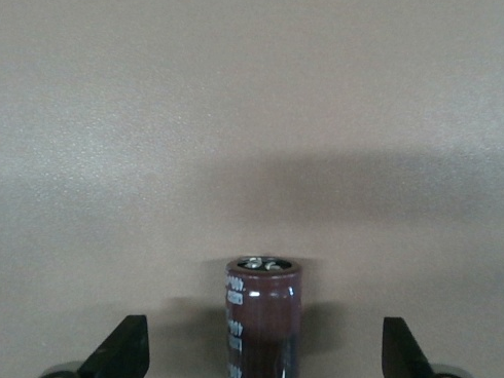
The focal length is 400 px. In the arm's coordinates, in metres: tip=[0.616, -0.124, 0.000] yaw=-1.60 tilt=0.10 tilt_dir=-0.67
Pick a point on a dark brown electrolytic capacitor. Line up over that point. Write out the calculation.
Dark brown electrolytic capacitor: pixel (262, 347)
Spot straight below the gripper: (265, 338)
Offset right in the image ≈ 0.000 m
Offset up in the image ≈ 0.005 m, after correcting for the viewing angle (in raw pixels, the point is below the landing spot)
Image right, in the arm's axes = (cos(yaw), sin(yaw)) = (cos(-1.60), sin(-1.60)) = (-0.029, -1.000)
Image up, in the arm's axes = (-sin(yaw), cos(yaw)) = (1.000, -0.029)
Move = offset right × image right + offset up × image up = 0.000 × (-0.029, -1.000) + 0.005 × (1.000, -0.029) = (0.005, 0.000) m
Target = tip + move = (0.616, -0.124) + (0.005, 0.000) = (0.621, -0.124) m
Distance to move = √(0.005² + 0.000²) = 0.005 m
Already lined up (within 0.02 m)? 0.005 < 0.02, so yes
